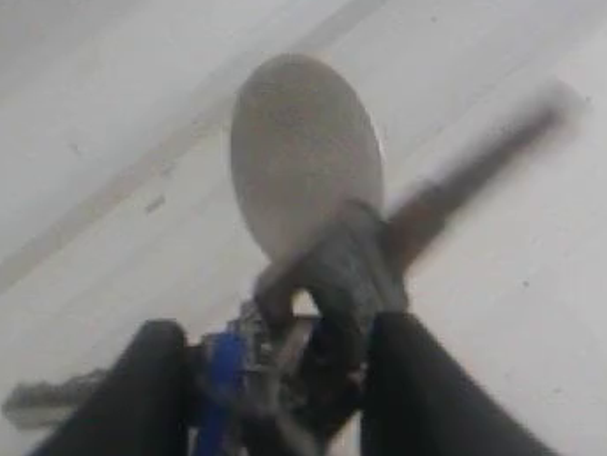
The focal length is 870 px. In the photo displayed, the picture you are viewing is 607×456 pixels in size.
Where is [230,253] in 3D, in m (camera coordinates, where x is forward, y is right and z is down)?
(0.222, -0.019, 0.007)

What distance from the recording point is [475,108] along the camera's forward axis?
9.10 inches

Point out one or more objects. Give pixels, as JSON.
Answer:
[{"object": "dull round disc", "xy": [306, 154]}, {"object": "blue fob", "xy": [214, 418]}, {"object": "keys", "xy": [329, 285]}]

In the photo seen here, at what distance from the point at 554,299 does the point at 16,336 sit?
0.440 feet

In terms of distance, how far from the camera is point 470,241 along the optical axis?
220mm

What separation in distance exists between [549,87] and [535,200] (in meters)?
0.03

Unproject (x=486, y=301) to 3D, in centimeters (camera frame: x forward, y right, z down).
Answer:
(21.5, 4.5, 1.8)

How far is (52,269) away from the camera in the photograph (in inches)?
8.81

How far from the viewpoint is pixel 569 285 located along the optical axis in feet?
0.70

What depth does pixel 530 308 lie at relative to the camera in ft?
0.70

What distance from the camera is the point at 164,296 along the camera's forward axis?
8.60 inches

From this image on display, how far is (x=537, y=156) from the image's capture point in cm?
22.6

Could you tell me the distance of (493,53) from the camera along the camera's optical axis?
23.6 cm
